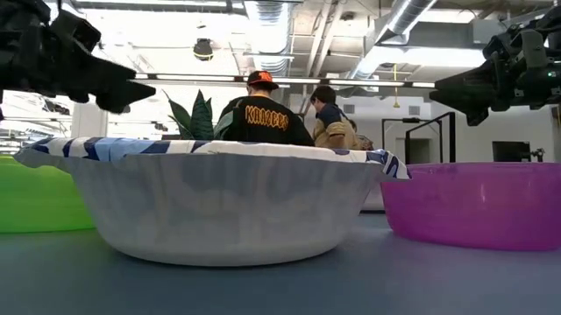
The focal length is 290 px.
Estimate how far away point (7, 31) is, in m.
0.374
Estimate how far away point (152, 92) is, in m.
0.428
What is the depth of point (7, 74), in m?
0.370
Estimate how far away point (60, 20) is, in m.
0.381
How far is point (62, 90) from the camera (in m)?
0.375
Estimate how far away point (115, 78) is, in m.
0.359
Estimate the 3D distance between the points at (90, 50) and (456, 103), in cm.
55.8
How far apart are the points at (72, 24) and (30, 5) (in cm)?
7.0
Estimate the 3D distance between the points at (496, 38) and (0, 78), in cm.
68.2
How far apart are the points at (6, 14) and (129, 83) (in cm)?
16.2
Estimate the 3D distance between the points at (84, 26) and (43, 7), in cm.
7.4
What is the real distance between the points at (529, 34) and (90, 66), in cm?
52.7
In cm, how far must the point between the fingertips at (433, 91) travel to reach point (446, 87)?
2.8
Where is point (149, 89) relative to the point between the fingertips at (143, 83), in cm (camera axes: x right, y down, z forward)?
-0.5, 0.2, 3.0
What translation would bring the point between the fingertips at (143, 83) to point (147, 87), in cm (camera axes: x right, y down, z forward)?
-0.8, -0.1, 3.0
